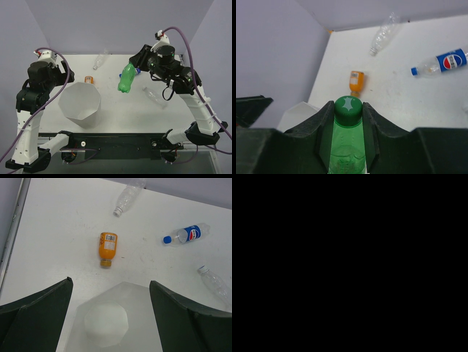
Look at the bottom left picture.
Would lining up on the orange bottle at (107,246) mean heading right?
no
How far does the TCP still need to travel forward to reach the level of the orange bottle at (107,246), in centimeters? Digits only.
28
